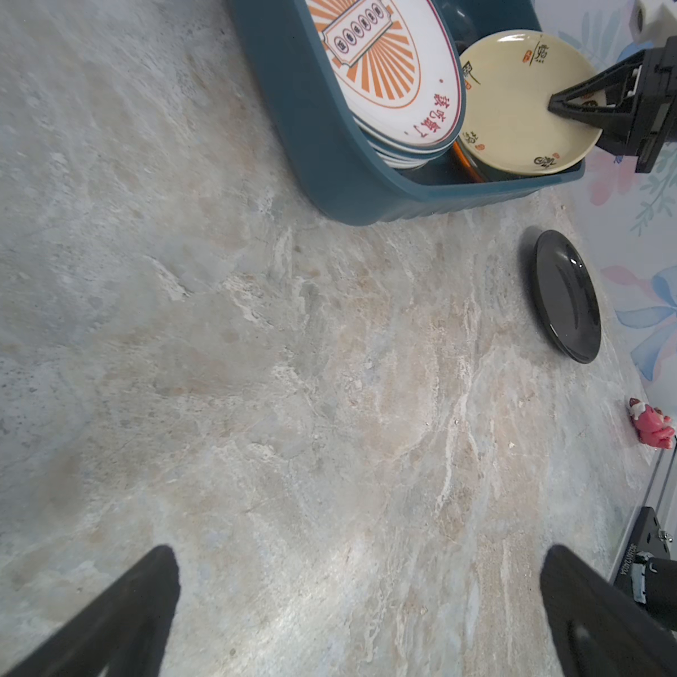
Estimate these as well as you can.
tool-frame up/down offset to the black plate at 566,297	Down by 2.6 inches
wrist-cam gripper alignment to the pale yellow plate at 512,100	Right by 5.8 inches, up by 4.8 inches
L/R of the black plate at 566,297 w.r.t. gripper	Right
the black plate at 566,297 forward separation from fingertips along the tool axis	14.2 inches
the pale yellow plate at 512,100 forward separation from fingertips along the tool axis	15.0 inches
